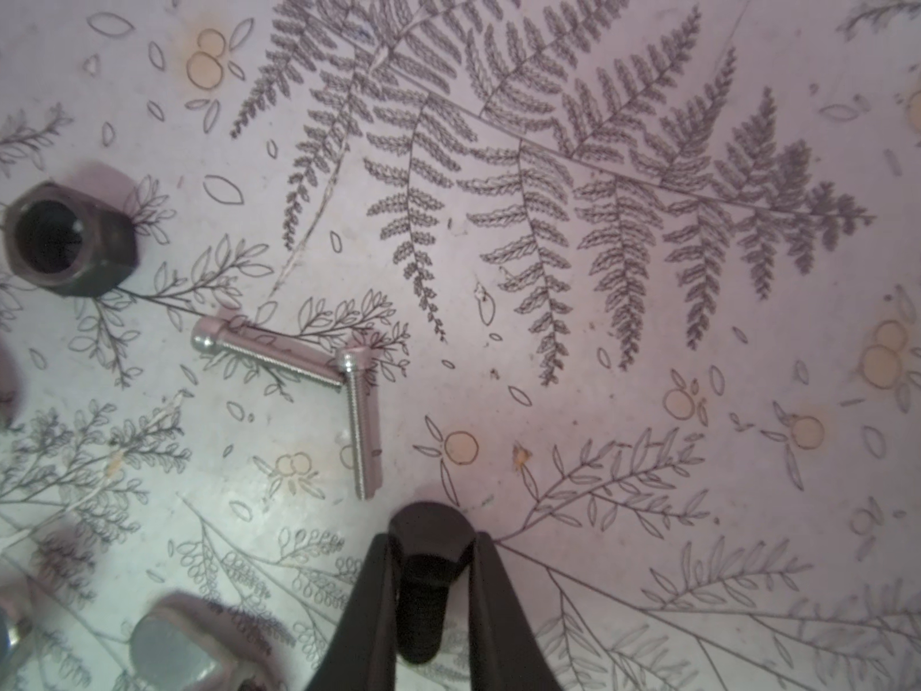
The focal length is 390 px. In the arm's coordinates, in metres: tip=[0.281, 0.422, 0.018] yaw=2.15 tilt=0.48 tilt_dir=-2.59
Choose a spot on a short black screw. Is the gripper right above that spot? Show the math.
Short black screw: pixel (427, 598)
Where the gripper would land: (436, 548)
Offset right in the image ≈ -0.003 m
Offset up in the image ≈ 0.005 m (as if seen from straight overhead; perspective puts the point's pixel below the landing spot)
Image right, in the arm's axes = (cos(yaw), sin(yaw)) = (cos(2.15), sin(2.15)) = (-0.547, 0.837)
Image up, in the arm's axes = (-sin(yaw), cos(yaw)) = (-0.837, -0.547)
Move = offset right × image right + offset up × image up = -0.003 × (-0.547, 0.837) + 0.005 × (-0.837, -0.547) = (-0.003, -0.005) m
Goal = tip + move = (0.281, 0.422) + (-0.003, -0.005) = (0.278, 0.417) m
Length of the move = √((-0.003)² + (-0.005)²) = 0.006 m
Lined up (within 0.02 m)? 0.006 < 0.02, so yes
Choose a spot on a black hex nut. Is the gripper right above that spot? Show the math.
Black hex nut: pixel (67, 239)
Where the gripper would land: (436, 548)
Offset right in the image ≈ -0.092 m
Offset up in the image ≈ 0.072 m
Image right, in the arm's axes = (cos(yaw), sin(yaw)) = (cos(2.15), sin(2.15)) = (-0.547, 0.837)
Image up, in the arm's axes = (-sin(yaw), cos(yaw)) = (-0.837, -0.547)
Move = offset right × image right + offset up × image up = -0.092 × (-0.547, 0.837) + 0.072 × (-0.837, -0.547) = (-0.010, -0.116) m
Goal = tip + move = (0.281, 0.422) + (-0.010, -0.116) = (0.271, 0.306) m
Length of the move = √((-0.010)² + (-0.116)²) = 0.116 m
Lined up (within 0.02 m)? 0.116 ≥ 0.02, so no
